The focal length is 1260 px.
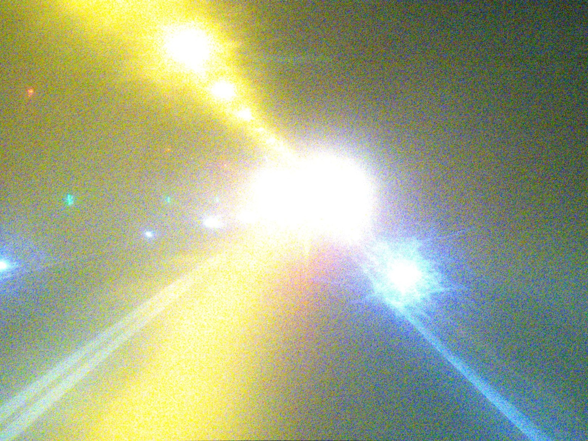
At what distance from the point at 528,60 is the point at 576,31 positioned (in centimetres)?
311

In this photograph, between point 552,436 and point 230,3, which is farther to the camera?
point 230,3

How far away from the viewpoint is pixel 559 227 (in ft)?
53.6

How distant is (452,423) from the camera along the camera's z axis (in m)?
8.63

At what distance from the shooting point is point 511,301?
16.9 metres

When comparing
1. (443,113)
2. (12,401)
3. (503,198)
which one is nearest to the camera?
(12,401)

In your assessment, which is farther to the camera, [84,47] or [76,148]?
[76,148]

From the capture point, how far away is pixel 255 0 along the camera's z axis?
22627 millimetres

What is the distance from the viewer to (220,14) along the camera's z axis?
79.8ft

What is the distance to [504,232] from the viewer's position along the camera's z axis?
65.7 feet

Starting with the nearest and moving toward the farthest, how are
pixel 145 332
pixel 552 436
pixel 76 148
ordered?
1. pixel 552 436
2. pixel 145 332
3. pixel 76 148

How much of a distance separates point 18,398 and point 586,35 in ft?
26.1

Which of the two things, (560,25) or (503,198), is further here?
(503,198)

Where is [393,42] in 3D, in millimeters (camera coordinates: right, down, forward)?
(2244, -3996, 28471)

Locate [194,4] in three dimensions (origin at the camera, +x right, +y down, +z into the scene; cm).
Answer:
(-182, -393, 2301)

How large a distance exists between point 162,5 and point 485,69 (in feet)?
19.1

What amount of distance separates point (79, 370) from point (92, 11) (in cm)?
1412

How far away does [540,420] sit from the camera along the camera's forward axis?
8592 mm

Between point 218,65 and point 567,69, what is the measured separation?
19.4m

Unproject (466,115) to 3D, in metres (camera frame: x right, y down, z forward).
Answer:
(3.37, -2.05, 24.63)

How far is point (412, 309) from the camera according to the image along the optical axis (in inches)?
701

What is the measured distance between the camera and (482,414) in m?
9.24

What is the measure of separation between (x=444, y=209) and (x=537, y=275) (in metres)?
13.6
